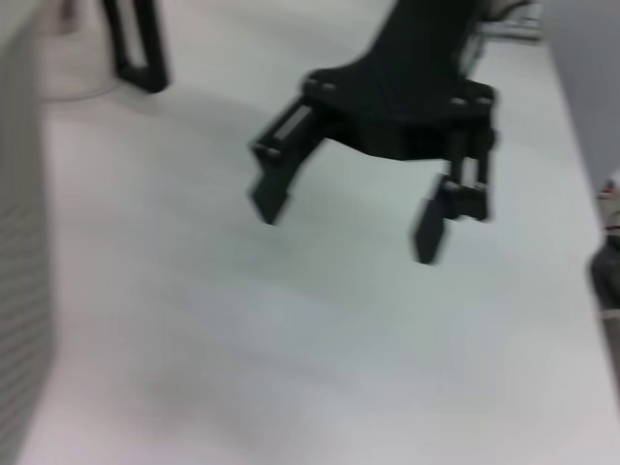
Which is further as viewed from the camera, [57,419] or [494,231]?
[494,231]

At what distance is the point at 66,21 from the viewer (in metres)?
0.444

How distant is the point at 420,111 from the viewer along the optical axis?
245 mm

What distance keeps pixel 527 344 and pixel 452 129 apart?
0.593 ft

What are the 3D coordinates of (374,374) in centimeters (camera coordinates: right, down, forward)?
(3.9, 7.6, 32.5)

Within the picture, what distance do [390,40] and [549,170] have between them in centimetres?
30.6

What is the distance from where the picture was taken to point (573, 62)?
2.530 ft

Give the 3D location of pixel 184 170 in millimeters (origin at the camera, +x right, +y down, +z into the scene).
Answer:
(-81, -45, 401)

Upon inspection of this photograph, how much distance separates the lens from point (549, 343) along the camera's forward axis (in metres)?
0.372

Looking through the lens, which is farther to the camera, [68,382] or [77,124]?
[77,124]

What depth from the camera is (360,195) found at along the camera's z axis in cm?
42.8

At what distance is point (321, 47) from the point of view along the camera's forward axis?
0.563 m

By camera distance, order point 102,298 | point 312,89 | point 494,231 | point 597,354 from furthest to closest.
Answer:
point 494,231
point 597,354
point 102,298
point 312,89

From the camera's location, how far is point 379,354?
13.20 inches

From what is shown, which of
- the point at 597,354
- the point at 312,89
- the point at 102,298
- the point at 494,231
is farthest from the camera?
the point at 494,231

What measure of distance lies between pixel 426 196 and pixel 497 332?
0.122m

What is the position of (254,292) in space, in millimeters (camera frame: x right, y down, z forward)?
(-29, 33, 344)

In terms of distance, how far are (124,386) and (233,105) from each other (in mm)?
253

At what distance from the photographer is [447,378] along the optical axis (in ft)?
1.100

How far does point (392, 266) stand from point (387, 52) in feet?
0.535

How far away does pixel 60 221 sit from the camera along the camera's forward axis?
34.6cm

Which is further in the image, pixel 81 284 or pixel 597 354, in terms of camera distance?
pixel 597 354

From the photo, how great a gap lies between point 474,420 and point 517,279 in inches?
4.87
